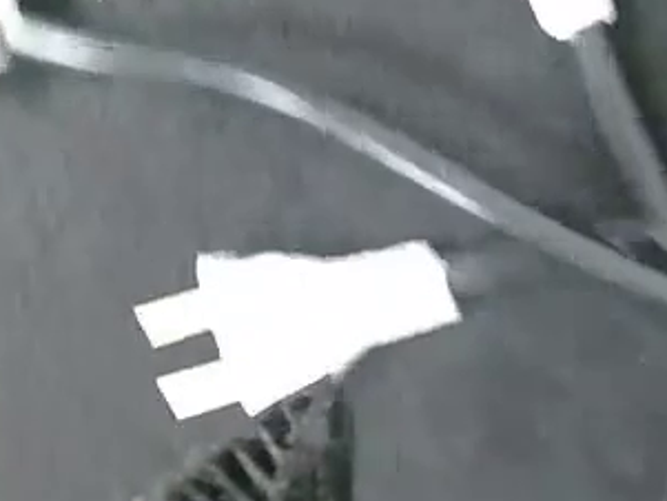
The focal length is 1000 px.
Operator: what's the real distance the point at (391, 426) to the point at (539, 411)
I need it in cm.
Robot: 2.6
Operator: So how far away from us is the point at (539, 358) in this picture (cm)?
Robot: 16.0
Operator: If you measured from the camera, would the point at (583, 154) or the point at (173, 304) be closer?
Robot: point at (583, 154)
Operator: is the point at (388, 56) closer than 9.1 centimetres to the camera
Robot: no
